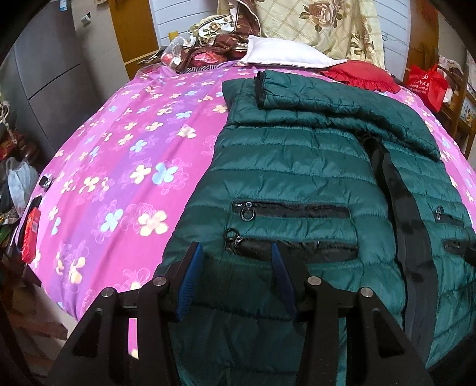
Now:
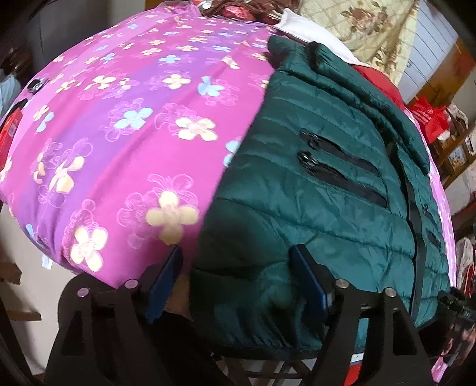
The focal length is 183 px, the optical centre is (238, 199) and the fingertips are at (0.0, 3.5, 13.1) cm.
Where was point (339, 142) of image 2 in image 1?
[285, 195]
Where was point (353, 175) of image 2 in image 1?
[302, 234]
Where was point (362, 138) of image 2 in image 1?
[325, 170]
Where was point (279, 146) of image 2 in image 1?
[199, 236]
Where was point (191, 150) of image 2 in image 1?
[149, 246]
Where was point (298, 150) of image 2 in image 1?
[225, 230]
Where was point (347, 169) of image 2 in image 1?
[293, 228]
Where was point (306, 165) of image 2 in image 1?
[231, 246]
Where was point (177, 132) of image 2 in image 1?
[139, 230]
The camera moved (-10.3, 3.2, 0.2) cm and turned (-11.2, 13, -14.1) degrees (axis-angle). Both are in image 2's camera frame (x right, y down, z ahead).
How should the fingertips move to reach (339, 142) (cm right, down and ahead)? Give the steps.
Match in image 1: (285, 195)
Lens distortion: too large to triangulate
Depth ≈ 17.4 cm
Right of the camera ≈ 11.1 cm
Down from the camera ≈ -6.3 cm
From the fingertips = (right, down, depth) − fingertips = (11.1, -6.3, 17.4) − (0.0, 3.5, 13.1) = (11.1, -9.8, 4.3) cm
Between the fingers? no
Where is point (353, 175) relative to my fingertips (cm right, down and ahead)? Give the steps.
Match in image 1: (302, 234)
Lens distortion: too large to triangulate
Depth ≈ 15.8 cm
Right of the camera ≈ 11.7 cm
Down from the camera ≈ -2.4 cm
From the fingertips = (right, down, depth) − fingertips = (11.7, -2.4, 15.8) − (0.0, 3.5, 13.1) = (11.7, -5.9, 2.7) cm
Between the fingers? no
